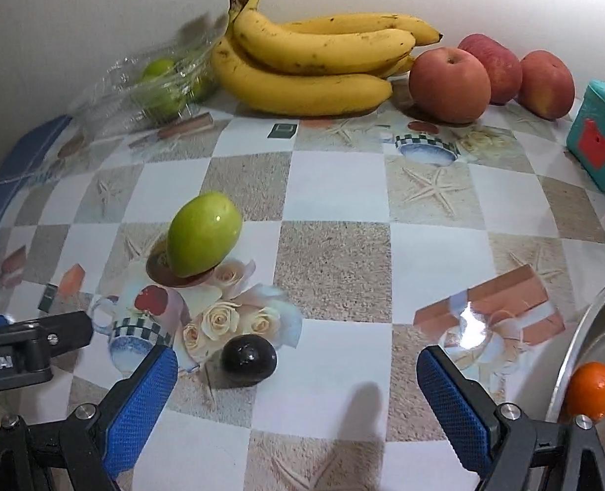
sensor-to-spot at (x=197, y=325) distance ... 16.2 cm
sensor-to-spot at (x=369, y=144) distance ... 21.9 cm
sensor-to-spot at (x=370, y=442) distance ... 12.1 cm
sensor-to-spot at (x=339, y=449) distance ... 12.1 cm
